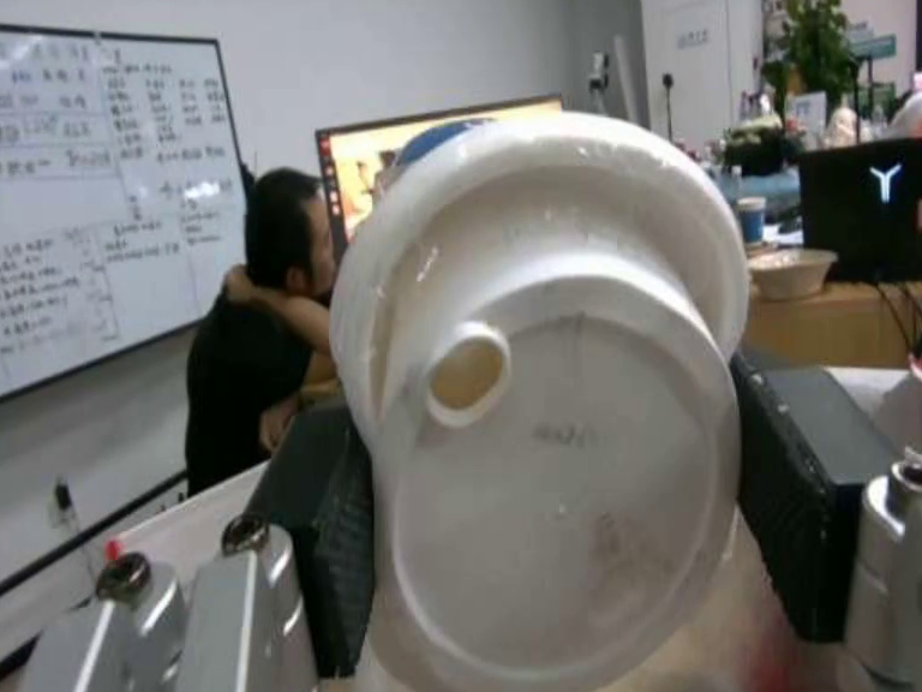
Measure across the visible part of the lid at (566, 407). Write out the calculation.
Actual size ≈ 6.5 cm
Edges: (357, 429), (735, 391)
Apparent size = √((735 − 357)² + (429 − 391)²) = 380 px
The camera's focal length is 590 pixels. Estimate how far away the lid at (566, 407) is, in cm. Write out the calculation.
Distance from the camera = focal length × actual size ÷ apparent size = 590 × 6.5 ÷ 380 = 10.1 cm
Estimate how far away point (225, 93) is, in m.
2.470
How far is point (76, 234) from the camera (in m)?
1.967
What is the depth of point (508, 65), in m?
4.623
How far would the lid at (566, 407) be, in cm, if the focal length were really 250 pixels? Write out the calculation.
Distance from the camera = focal length × actual size ÷ apparent size = 250 × 6.5 ÷ 380 = 4.3 cm
